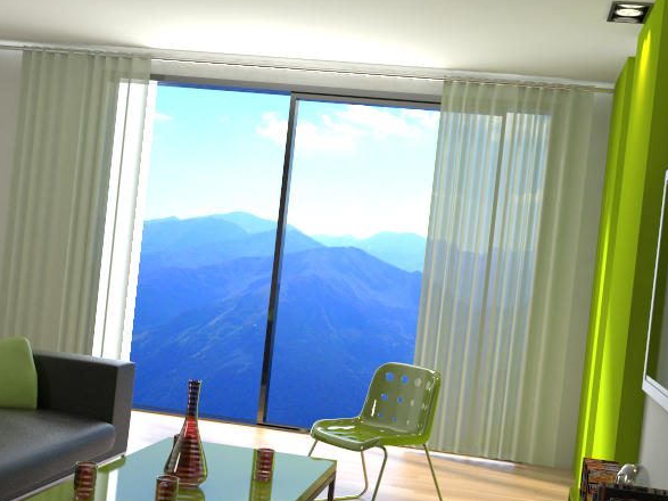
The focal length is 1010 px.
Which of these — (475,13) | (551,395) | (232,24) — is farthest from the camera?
(551,395)

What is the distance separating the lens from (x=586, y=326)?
6862 mm

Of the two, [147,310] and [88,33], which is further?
[147,310]

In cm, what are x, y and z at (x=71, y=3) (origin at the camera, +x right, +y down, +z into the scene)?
(-160, -150, 619)

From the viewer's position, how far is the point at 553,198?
22.4ft

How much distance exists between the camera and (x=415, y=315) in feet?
43.6

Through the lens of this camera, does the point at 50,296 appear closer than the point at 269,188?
Yes

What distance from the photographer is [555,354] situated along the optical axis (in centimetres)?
677

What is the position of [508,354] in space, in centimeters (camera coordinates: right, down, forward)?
(119, 71, 686)

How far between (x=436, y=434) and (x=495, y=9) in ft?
9.88

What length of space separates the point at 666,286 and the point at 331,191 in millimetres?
9700

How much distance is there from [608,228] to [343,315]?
24.8 ft

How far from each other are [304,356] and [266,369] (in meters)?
6.18

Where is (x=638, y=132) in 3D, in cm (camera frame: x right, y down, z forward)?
(148, -57, 490)

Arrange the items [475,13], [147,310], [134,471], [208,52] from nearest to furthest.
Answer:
[134,471] → [475,13] → [208,52] → [147,310]

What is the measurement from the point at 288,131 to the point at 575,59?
214 cm

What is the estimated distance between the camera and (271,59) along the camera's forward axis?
7.27m

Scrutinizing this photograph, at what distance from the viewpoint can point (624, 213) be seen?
519 cm

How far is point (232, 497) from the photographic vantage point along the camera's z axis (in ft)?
12.1

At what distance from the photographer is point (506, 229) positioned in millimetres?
6886

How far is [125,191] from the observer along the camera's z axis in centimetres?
735

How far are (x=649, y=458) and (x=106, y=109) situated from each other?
15.8 feet

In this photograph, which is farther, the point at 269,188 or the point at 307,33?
the point at 269,188
